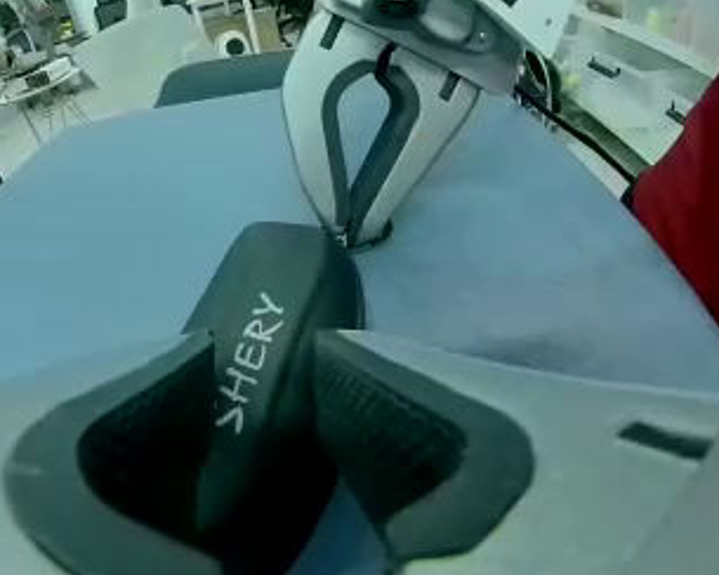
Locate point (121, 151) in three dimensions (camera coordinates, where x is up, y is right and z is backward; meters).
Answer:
(0.150, -0.286, -0.345)

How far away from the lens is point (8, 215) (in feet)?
0.893

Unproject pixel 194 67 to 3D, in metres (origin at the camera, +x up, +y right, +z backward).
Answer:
(0.352, -0.263, -0.459)

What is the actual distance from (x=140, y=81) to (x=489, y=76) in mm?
788

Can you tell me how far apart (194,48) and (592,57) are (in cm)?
179.7

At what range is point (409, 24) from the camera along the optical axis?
13.3 cm

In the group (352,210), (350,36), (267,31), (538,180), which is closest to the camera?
(350,36)

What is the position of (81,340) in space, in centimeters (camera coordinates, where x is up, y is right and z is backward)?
(-4.9, -18.0, -20.3)

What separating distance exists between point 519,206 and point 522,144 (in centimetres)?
8.7

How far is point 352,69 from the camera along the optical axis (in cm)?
15.1

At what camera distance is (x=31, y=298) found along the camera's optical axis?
0.217 m

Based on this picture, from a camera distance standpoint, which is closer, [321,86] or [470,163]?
[321,86]

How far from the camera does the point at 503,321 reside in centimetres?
21.2

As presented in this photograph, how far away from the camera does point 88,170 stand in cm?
32.1

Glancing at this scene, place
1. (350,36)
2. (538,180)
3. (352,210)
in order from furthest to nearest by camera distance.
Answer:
(538,180) → (352,210) → (350,36)

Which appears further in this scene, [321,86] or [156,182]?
[156,182]

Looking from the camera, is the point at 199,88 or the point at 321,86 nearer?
the point at 321,86

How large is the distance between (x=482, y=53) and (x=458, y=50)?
13 mm

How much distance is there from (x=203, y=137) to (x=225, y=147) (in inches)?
1.71

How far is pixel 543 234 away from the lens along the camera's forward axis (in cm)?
25.1

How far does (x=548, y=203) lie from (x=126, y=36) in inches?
34.78

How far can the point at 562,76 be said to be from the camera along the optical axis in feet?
5.392

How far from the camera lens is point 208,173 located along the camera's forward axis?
0.312 m
